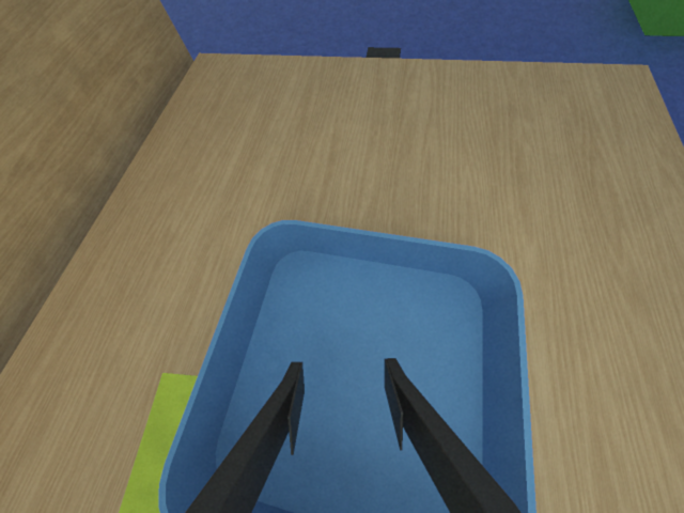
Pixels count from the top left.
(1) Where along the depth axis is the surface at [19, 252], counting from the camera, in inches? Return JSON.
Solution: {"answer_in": 14.7}
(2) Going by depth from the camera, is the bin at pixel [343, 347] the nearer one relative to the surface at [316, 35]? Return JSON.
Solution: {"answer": true}
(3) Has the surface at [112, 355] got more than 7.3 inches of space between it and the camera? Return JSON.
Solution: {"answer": true}
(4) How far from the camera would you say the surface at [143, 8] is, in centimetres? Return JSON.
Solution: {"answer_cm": 50.2}
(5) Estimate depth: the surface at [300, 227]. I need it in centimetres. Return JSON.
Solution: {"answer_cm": 30.9}
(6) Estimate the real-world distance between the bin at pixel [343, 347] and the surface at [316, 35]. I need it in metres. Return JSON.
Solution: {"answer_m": 2.436}
